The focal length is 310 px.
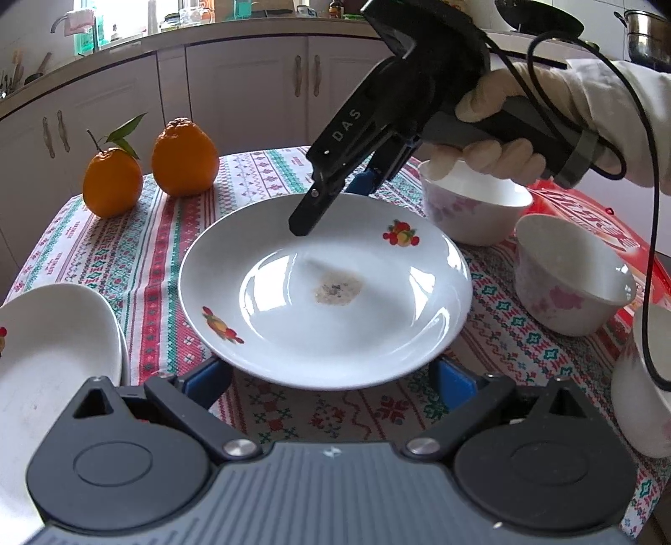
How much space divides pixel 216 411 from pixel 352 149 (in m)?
0.160

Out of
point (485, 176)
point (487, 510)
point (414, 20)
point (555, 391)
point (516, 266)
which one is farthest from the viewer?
point (485, 176)

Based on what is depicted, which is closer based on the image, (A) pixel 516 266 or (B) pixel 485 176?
(A) pixel 516 266

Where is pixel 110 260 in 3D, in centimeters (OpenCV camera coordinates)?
(-20.7, -2.0, 23.9)

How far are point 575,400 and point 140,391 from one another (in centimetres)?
13.5

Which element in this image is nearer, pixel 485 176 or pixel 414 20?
pixel 414 20

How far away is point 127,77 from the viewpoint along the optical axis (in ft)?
2.001

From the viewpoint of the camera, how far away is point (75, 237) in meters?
0.269

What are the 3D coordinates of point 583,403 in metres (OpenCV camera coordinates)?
(0.074, 0.036, 0.064)

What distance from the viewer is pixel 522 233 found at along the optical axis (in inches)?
7.74

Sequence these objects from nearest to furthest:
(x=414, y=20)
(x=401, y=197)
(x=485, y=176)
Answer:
(x=414, y=20), (x=485, y=176), (x=401, y=197)

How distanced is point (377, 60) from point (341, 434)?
1.136 metres

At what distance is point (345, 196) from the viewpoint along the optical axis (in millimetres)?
230

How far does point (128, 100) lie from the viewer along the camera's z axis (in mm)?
655

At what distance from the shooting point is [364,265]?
0.215 metres

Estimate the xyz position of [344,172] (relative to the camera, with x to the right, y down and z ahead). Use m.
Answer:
(0.007, -0.067, 0.183)

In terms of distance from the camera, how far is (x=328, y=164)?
0.164 metres

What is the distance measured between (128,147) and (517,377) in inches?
16.90

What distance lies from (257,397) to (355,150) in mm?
146

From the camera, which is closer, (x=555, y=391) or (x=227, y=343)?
(x=555, y=391)

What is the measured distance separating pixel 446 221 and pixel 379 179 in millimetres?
67

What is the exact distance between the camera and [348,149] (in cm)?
16.2

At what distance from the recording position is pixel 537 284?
16.9 cm
